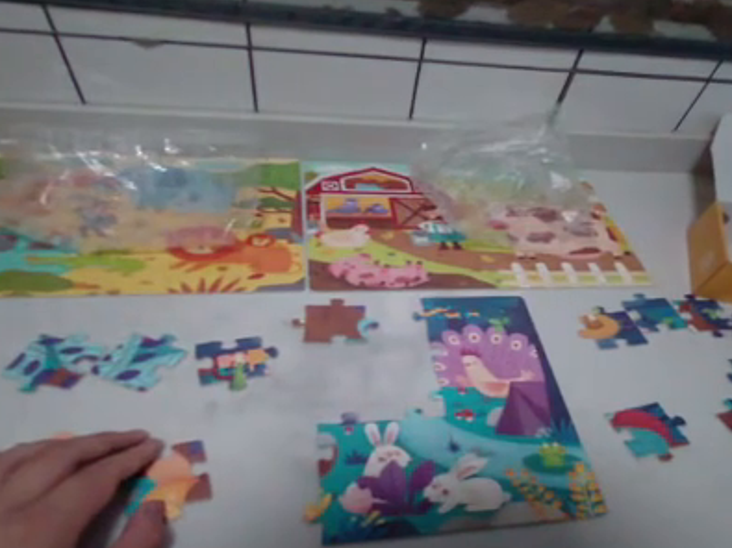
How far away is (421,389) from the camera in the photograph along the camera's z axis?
409mm

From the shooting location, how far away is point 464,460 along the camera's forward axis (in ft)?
1.204

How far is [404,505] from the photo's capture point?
0.343 m

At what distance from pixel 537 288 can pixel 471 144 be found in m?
0.212

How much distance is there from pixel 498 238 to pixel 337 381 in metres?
0.243

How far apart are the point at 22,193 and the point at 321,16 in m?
0.310

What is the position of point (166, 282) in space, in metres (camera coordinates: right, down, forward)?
(-0.150, 0.009, 0.479)

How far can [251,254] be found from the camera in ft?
1.667

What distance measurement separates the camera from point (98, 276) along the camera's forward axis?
478mm

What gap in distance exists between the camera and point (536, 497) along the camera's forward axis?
1.144 ft

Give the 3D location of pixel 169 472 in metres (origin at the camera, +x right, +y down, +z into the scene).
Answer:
(-0.113, 0.154, 0.354)

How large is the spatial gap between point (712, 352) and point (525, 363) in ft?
0.538

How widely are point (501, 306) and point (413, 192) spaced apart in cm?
19.6

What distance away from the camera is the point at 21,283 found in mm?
468

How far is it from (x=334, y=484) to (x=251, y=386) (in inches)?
4.09

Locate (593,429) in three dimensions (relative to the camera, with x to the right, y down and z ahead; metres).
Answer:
(0.158, 0.144, 0.390)

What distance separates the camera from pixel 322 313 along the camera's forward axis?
1.516ft

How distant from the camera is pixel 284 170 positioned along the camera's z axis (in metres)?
0.609
